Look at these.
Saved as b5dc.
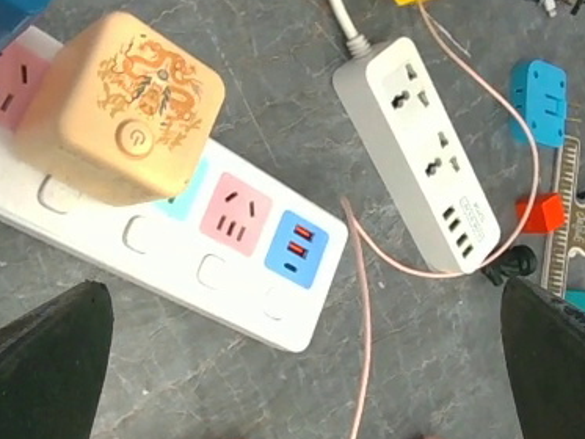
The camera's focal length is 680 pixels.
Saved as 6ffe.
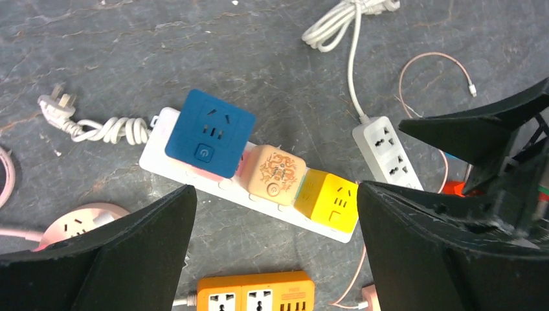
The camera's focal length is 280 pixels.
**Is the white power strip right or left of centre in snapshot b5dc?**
right

